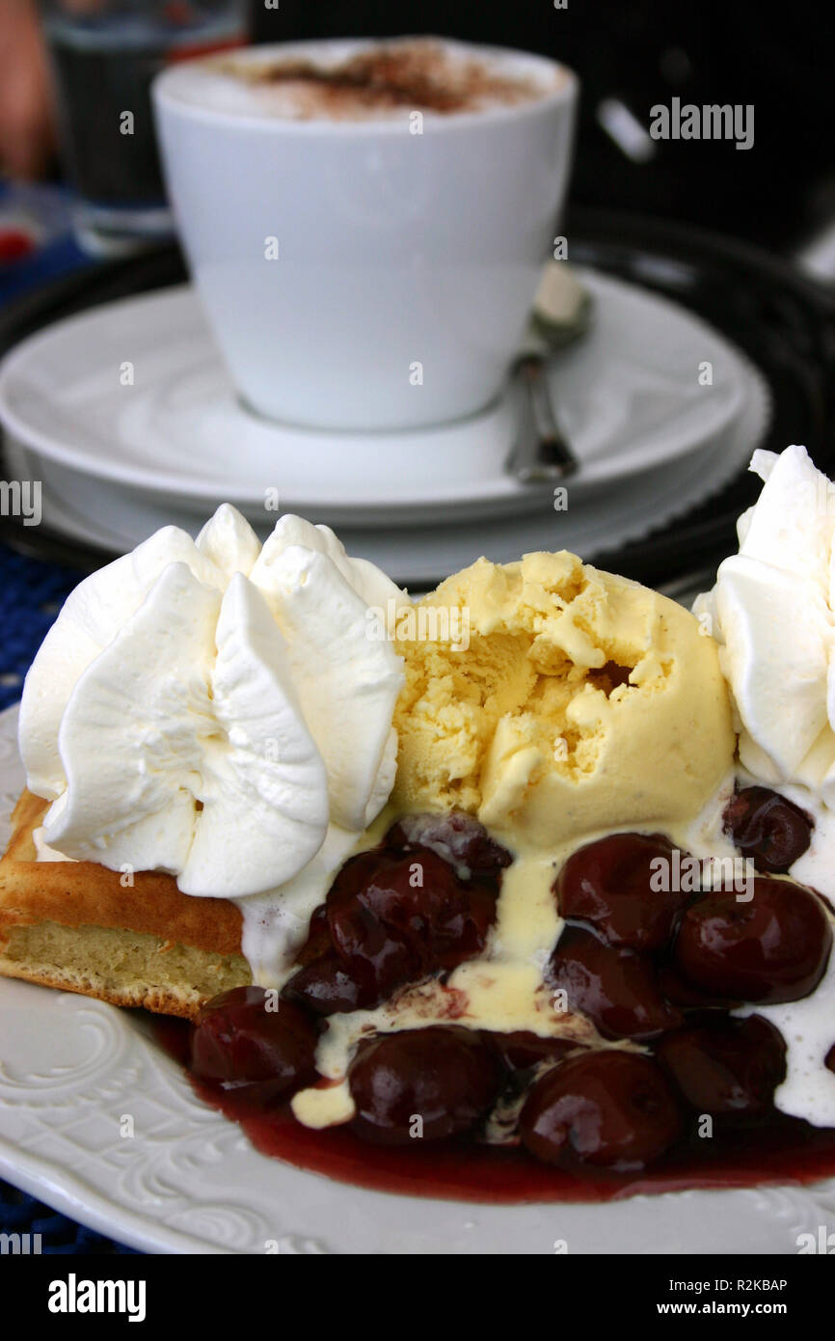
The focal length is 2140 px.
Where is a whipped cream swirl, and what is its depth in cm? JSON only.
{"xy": [217, 714], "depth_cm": 35.2}
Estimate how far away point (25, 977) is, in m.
0.36
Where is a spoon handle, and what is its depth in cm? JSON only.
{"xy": [538, 429], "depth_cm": 48.6}
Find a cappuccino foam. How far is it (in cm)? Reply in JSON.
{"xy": [364, 82], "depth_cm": 49.2}
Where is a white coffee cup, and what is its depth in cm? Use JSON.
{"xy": [366, 240], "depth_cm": 47.0}
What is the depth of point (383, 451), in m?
0.49
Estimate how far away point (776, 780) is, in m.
0.36
